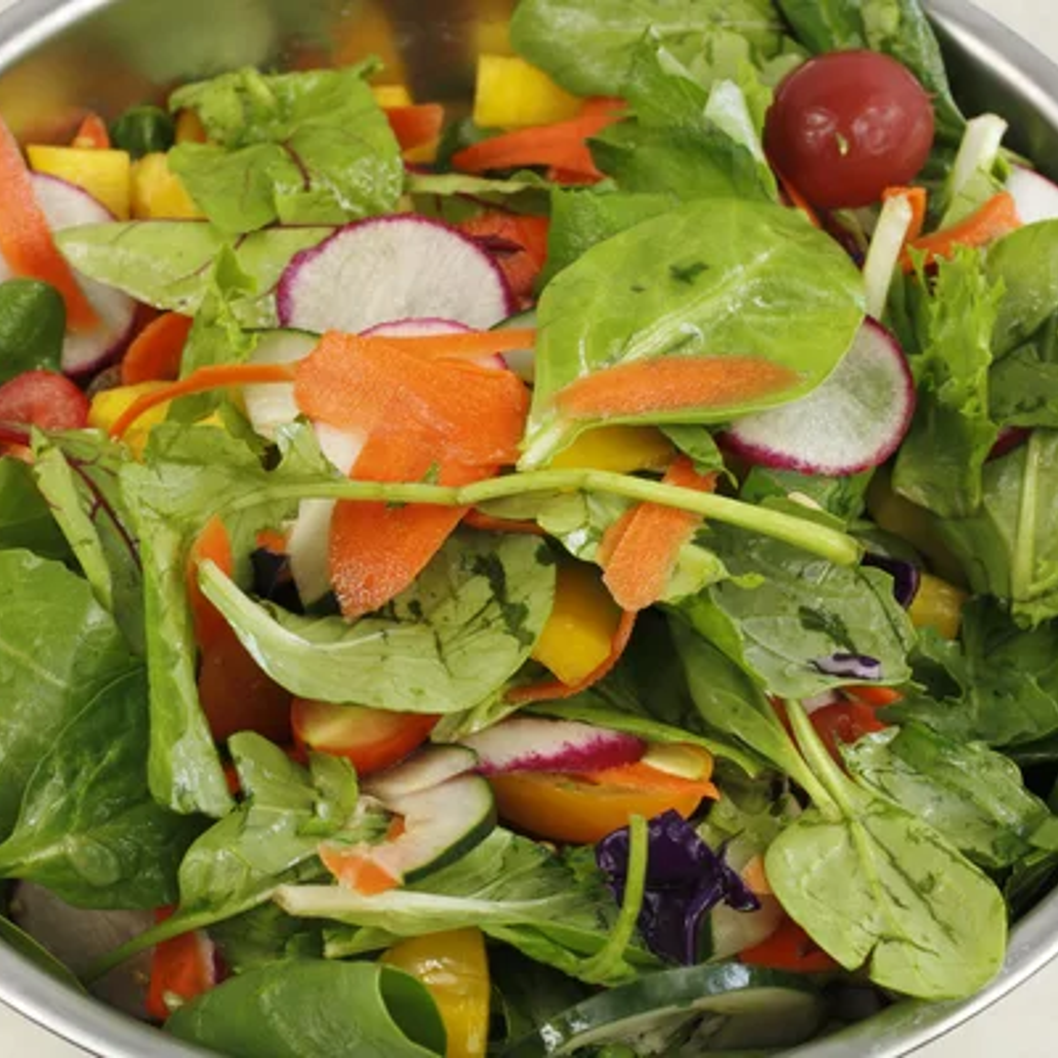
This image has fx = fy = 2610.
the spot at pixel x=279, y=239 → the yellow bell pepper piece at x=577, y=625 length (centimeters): 9.2
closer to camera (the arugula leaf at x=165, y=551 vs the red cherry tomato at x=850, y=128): arugula leaf
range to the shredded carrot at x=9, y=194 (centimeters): 44.0
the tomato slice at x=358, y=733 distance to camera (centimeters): 38.0
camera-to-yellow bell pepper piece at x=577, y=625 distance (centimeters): 38.4
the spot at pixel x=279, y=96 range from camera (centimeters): 46.0
